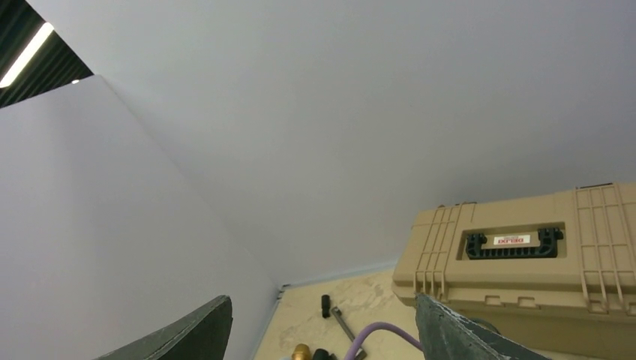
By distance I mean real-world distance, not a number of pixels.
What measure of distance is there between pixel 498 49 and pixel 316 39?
9.90 inches

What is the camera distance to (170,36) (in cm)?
54.7

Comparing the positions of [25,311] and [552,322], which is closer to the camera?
[552,322]

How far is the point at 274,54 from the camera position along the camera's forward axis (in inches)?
20.31

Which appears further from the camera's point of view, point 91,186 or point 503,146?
point 91,186

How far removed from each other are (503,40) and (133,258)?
69.4cm

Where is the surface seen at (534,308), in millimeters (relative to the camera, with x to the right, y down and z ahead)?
(223, 131, 341)

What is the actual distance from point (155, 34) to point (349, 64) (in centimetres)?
34.0

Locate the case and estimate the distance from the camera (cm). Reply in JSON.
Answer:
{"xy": [517, 285], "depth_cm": 35.5}

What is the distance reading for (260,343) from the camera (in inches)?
30.66

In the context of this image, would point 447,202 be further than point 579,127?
Yes

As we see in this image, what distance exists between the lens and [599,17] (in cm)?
38.0

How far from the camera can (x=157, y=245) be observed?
0.647 meters

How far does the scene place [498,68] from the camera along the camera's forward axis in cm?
43.9

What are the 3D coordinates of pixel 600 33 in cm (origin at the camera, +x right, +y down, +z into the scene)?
(33.3, -18.2, 38.8)

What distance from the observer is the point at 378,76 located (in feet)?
1.612

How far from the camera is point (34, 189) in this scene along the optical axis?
50.6 cm

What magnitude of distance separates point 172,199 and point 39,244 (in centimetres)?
25.2
